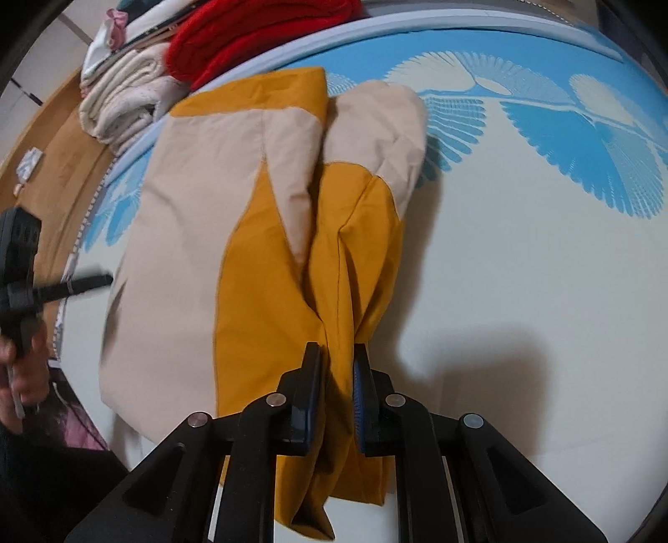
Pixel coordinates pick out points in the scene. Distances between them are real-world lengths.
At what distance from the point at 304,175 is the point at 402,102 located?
0.357 ft

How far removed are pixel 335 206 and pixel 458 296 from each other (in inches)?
4.00

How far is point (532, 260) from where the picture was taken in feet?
0.502

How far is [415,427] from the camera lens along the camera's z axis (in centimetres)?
6.5

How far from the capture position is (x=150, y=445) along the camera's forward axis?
0.215m

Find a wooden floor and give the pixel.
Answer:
[63,159]

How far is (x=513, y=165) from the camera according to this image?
178 mm

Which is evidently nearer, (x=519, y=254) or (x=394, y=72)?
(x=519, y=254)

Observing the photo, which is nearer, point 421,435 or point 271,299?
point 421,435

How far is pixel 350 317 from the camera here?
125 mm

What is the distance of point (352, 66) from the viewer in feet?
1.058

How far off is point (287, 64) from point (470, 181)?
0.502 m

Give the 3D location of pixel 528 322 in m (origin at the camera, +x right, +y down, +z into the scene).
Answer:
(0.135, 0.027, 0.142)

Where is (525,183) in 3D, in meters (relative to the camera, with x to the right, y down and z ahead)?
(0.169, -0.088, 0.170)

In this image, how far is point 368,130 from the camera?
0.175m

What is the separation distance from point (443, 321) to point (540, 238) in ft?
0.357

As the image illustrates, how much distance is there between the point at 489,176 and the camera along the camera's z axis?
183 mm

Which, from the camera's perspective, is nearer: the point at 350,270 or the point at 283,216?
the point at 350,270
